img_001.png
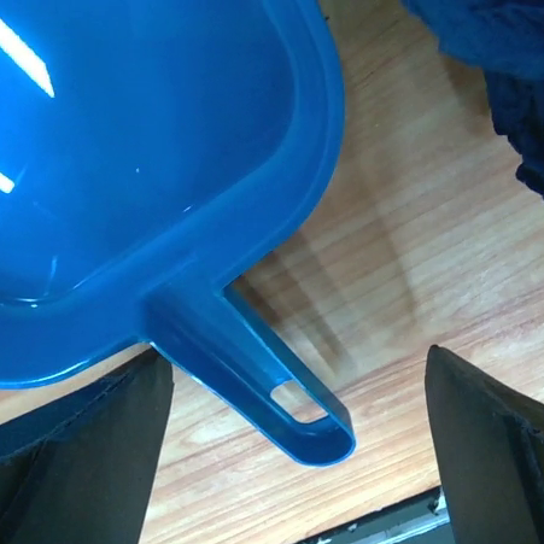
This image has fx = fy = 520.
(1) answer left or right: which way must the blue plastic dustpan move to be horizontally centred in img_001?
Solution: right
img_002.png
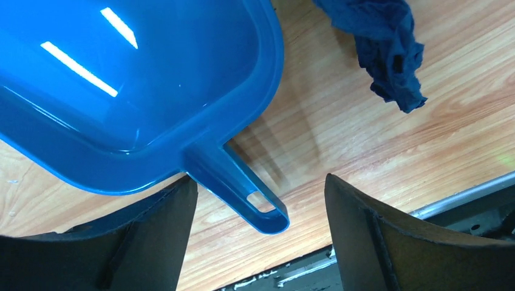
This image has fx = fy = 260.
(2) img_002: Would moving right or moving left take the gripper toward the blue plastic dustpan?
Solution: left
